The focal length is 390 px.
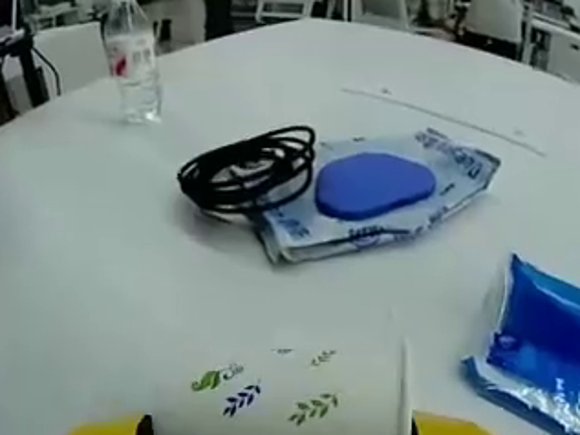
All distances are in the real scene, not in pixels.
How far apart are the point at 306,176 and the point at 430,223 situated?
0.10 metres

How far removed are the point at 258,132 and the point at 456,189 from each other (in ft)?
0.69

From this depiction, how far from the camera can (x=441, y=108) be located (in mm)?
473

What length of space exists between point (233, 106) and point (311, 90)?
0.12 m

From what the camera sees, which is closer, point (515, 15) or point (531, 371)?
point (531, 371)

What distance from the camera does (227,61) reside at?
0.67m

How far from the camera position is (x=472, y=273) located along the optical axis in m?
0.24

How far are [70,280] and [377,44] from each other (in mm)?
778

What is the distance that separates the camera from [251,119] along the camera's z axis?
436mm

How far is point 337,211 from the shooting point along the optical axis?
27.6 centimetres

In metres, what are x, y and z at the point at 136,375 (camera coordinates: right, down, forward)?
(-0.081, 0.082, 0.180)

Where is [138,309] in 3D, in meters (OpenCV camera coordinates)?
(-0.091, 0.054, 0.216)

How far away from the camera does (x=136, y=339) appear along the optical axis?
19.9 centimetres

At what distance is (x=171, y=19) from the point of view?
14.370ft

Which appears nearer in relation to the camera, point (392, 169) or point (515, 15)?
point (392, 169)

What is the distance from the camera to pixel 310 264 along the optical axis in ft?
0.81

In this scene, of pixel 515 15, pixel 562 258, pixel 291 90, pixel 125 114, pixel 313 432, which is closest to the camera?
pixel 313 432

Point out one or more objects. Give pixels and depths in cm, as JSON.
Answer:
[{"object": "leaf-print paper cup", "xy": [290, 430], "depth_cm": 9.0}, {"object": "white table", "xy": [50, 282], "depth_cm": 23.3}]
